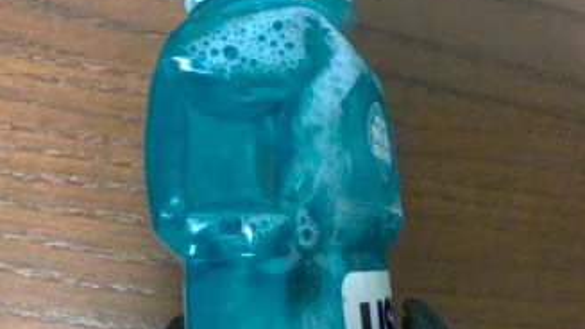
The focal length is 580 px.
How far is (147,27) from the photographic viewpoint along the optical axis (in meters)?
0.142

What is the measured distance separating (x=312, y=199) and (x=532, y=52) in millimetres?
105

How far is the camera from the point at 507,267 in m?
0.146

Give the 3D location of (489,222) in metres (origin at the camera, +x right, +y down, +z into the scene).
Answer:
(0.049, 0.014, 0.147)

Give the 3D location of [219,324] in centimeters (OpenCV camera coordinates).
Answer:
(-1.0, 2.2, 7.9)

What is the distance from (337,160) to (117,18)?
0.278 feet

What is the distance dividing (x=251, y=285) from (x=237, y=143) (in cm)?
2.0

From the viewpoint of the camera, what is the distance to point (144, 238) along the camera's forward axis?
134 mm

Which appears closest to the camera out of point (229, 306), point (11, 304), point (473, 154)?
point (229, 306)

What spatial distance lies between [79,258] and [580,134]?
0.427 feet

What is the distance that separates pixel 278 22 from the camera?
0.089 m

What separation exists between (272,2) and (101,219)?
7.0cm

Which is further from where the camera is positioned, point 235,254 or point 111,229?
point 111,229

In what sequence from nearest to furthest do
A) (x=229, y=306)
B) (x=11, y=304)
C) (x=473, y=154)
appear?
(x=229, y=306) < (x=11, y=304) < (x=473, y=154)

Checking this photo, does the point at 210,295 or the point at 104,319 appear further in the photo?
the point at 104,319

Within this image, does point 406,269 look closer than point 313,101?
No

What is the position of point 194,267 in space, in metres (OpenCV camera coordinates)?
(-0.014, 0.015, 0.083)

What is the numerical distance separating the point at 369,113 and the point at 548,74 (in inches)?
3.52

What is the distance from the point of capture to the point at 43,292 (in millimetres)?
129

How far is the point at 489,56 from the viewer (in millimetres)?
155

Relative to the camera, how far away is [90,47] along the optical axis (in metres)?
0.140

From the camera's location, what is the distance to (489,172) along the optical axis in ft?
0.489

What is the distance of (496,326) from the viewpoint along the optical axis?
14.3 centimetres
